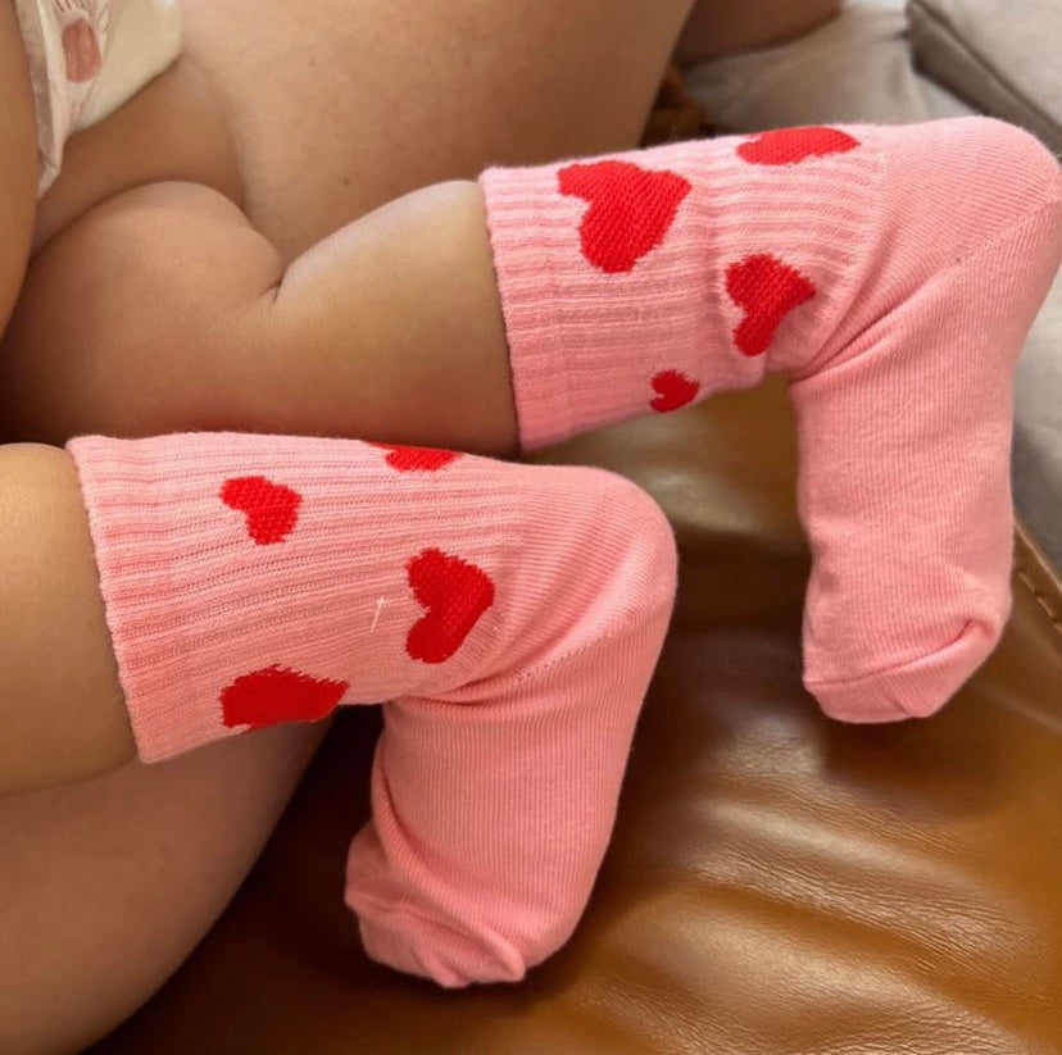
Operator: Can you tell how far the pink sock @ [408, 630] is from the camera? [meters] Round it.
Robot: About 0.37 meters.
